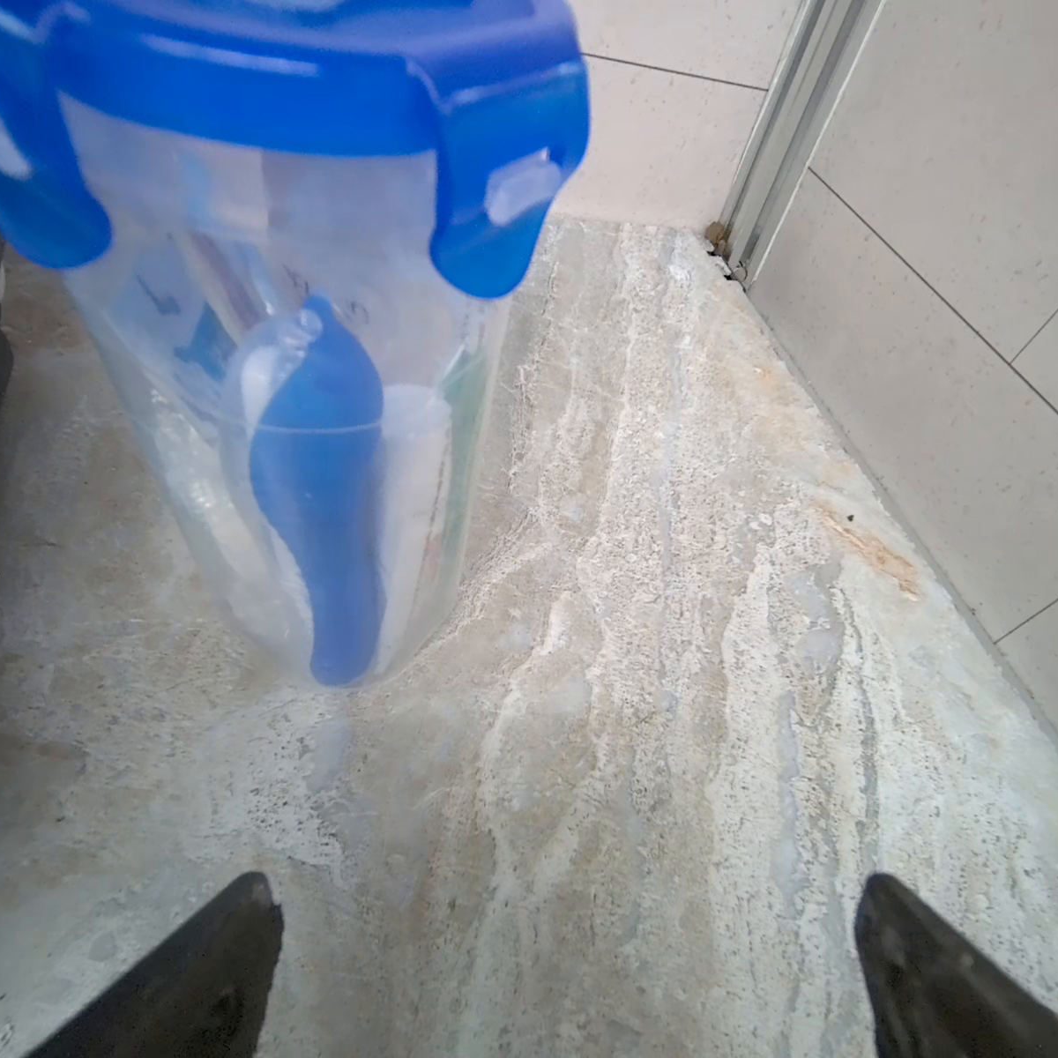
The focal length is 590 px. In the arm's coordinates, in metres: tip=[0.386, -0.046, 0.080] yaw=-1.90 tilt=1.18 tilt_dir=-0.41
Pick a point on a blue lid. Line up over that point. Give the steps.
Blue lid: at (368, 78)
Spot straight below the gripper: (494, 980)
Offset right in the image ≈ -0.034 m
Offset up in the image ≈ 0.057 m
Image right, in the arm's axes = (cos(yaw), sin(yaw)) = (cos(-1.90), sin(-1.90)) = (-0.323, -0.946)
Image up, in the arm's axes = (-sin(yaw), cos(yaw)) = (0.946, -0.323)
Move = offset right · image right + offset up · image up = -0.034 · (-0.323, -0.946) + 0.057 · (0.946, -0.323) = (0.065, 0.014) m
New position = tip + move = (0.386, -0.046) + (0.065, 0.014) = (0.451, -0.032) m
Distance to move = √(0.065² + 0.014²) = 0.066 m
Already lined up (within 0.02 m)? 0.066 ≥ 0.02, so no
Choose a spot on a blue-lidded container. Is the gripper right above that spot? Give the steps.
Blue-lidded container: at (279, 178)
Spot straight below the gripper: (494, 980)
Offset right in the image ≈ -0.044 m
Offset up in the image ≈ 0.052 m
Image right, in the arm's axes = (cos(yaw), sin(yaw)) = (cos(-1.90), sin(-1.90)) = (-0.323, -0.946)
Image up, in the arm's axes = (-sin(yaw), cos(yaw)) = (0.946, -0.323)
Move = offset right · image right + offset up · image up = -0.044 · (-0.323, -0.946) + 0.052 · (0.946, -0.323) = (0.063, 0.025) m
New position = tip + move = (0.386, -0.046) + (0.063, 0.025) = (0.449, -0.021) m
Distance to move = √(0.063² + 0.025²) = 0.068 m
Lined up (within 0.02 m)? 0.068 ≥ 0.02, so no
